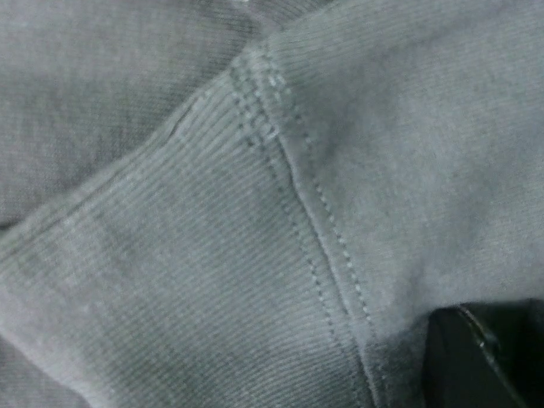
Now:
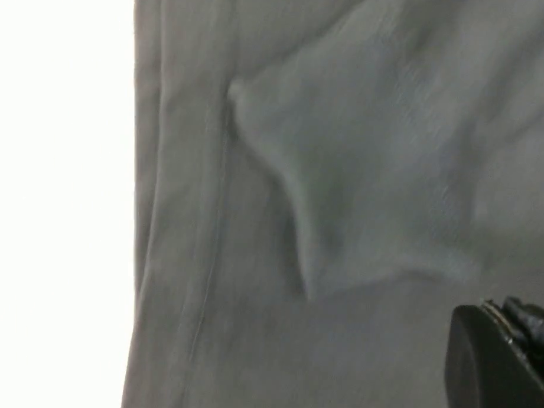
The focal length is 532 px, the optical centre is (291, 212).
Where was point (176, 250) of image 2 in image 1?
out of view
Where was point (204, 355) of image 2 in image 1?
out of view
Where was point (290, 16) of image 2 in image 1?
[70, 113]
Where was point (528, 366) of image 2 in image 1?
on the gripper
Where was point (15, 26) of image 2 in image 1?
out of view
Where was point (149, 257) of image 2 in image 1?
out of view
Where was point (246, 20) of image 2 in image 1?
out of view
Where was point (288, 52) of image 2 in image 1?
[73, 181]
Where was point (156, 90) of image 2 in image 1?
out of view
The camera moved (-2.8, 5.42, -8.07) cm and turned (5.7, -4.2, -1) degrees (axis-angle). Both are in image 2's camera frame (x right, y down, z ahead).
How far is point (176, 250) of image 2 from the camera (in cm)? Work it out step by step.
Match in image 1: out of view, so can't triangulate
Estimated depth ≈ 17.7 cm
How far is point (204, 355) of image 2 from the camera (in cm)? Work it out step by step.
Match in image 1: out of view, so can't triangulate
Estimated depth ≈ 18.5 cm
